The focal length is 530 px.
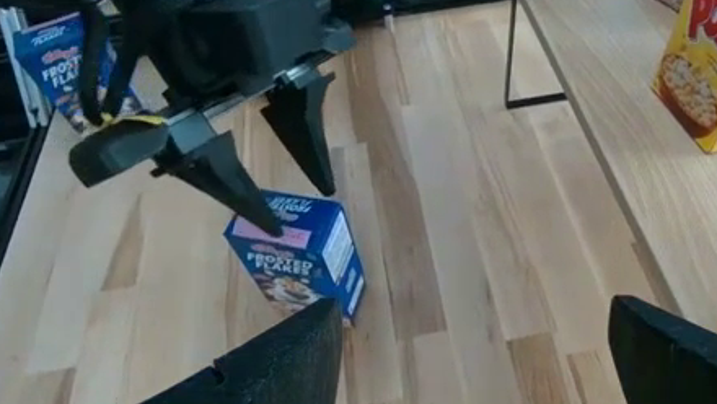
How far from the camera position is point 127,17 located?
0.967ft

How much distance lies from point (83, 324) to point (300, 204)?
25.6 centimetres

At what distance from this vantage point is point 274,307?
0.459 meters

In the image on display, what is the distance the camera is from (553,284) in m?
0.437

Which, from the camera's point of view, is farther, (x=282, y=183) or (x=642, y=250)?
(x=282, y=183)

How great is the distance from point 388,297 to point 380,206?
0.331 ft

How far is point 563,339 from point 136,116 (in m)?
0.339

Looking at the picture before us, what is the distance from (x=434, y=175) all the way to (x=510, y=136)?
0.319 feet

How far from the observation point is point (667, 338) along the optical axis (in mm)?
76

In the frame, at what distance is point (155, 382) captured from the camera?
447 millimetres

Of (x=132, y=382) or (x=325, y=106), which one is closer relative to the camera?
(x=132, y=382)

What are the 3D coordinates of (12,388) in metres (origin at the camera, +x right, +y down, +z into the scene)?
(-0.281, 0.154, 0.465)

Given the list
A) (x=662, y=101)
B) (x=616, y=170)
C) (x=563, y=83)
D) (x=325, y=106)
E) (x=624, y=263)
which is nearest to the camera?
(x=616, y=170)

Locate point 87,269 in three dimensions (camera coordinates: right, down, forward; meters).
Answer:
(-0.252, 0.065, 0.530)

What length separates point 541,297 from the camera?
432 mm

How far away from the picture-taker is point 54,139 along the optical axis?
2.155ft

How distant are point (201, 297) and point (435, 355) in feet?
0.715

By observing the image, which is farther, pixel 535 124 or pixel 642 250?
pixel 535 124

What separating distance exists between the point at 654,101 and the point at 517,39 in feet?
1.068

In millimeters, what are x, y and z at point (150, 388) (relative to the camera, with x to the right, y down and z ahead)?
(-165, 151, 443)

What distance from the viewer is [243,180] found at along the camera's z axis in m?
0.313

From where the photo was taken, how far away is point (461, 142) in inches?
21.87

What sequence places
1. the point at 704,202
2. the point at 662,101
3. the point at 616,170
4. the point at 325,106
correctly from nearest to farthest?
the point at 704,202, the point at 616,170, the point at 662,101, the point at 325,106
